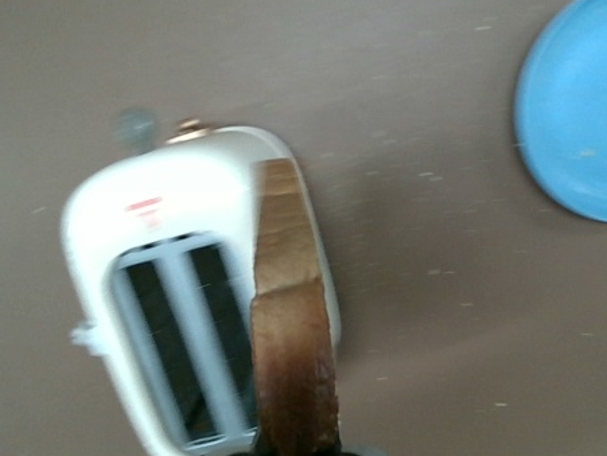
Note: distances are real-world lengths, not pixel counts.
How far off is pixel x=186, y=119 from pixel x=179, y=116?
0.6 centimetres
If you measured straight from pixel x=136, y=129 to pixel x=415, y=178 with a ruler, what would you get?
24.1 centimetres
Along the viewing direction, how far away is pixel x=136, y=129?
31.4 centimetres
